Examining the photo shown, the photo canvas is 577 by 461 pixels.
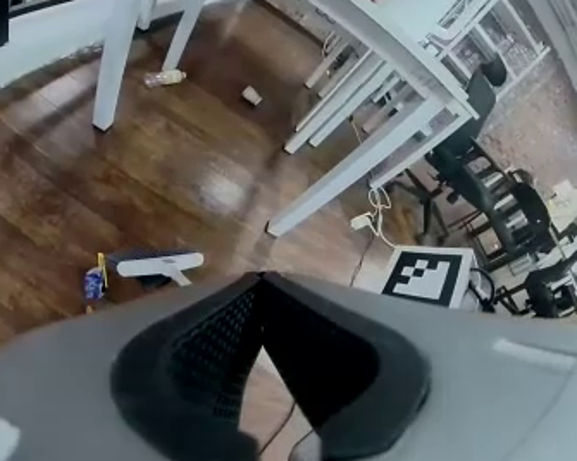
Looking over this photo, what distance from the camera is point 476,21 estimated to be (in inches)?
71.83

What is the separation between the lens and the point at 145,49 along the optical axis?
971mm

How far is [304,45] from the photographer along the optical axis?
2433mm

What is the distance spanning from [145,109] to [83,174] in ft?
1.297

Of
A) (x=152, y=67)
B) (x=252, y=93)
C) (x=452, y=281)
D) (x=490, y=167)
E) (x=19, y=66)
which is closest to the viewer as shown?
(x=452, y=281)

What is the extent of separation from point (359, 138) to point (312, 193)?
1.364 meters

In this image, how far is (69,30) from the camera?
24.25 inches

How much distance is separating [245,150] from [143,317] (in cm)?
111.4

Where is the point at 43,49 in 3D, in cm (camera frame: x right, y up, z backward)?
(-93.2, 62.0, -56.0)

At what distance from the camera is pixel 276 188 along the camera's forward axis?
3.710 feet

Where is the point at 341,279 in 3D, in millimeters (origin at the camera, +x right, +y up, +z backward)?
(225, -211, -1142)

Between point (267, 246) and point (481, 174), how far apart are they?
1.718m

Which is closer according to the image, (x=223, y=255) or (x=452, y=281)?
(x=452, y=281)

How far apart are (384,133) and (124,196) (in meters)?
0.766

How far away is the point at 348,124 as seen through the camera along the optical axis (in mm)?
1967

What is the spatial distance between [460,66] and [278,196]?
9.247 ft

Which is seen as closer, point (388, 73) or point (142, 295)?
point (142, 295)

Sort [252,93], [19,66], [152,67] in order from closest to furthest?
1. [19,66]
2. [152,67]
3. [252,93]

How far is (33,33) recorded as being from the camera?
48.5cm

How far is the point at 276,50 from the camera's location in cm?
189.7

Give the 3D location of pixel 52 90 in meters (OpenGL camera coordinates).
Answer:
(-0.851, 0.447, -0.612)

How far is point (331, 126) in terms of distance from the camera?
135.6 cm

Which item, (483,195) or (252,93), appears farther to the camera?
(483,195)
